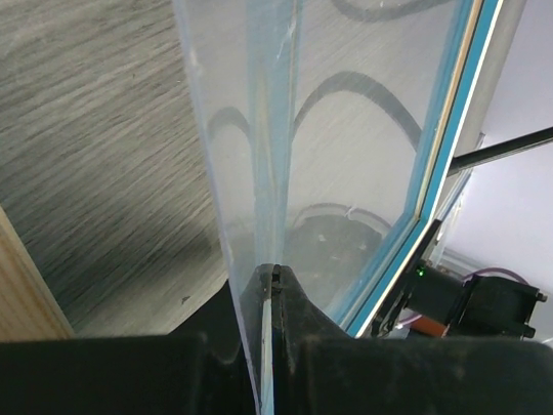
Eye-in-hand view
The range from the camera to pixel (459, 92) is 327 mm.
The estimated depth of pixel (95, 232) from the camera is 98 mm.
Pixel (95, 232) and pixel (337, 55) sit about 109 mm from each other.
Looking at pixel (337, 55) and pixel (88, 189), what sits nearer the lens is pixel (88, 189).
Pixel (53, 88) lies at roughly 77 mm from the camera.
Given pixel (156, 218) and pixel (499, 89), the farther one from the lens is pixel (499, 89).
The vector from pixel (156, 218) to pixel (499, 89) has a length of 693 mm.
